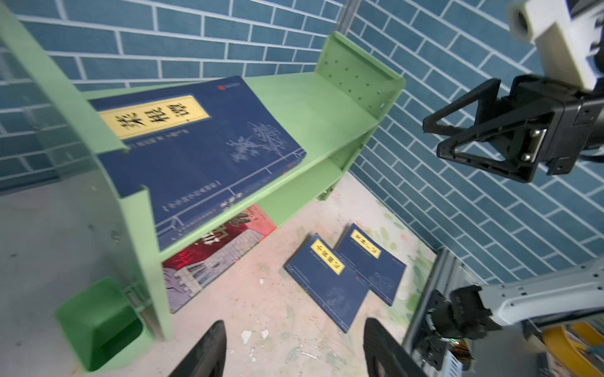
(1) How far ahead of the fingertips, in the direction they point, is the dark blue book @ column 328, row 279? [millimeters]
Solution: Approximately 315 mm
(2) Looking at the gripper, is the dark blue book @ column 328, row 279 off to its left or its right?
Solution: Right
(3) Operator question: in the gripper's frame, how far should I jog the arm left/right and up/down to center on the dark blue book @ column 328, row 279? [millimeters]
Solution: 86 mm to the right; 285 mm down
